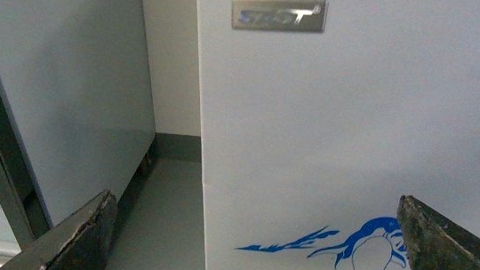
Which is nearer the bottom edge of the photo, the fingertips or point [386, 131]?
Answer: The fingertips.
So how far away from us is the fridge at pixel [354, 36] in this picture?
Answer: 0.274 meters.
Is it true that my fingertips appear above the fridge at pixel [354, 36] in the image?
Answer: No.
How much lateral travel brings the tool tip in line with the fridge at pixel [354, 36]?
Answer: 0.092 meters right.
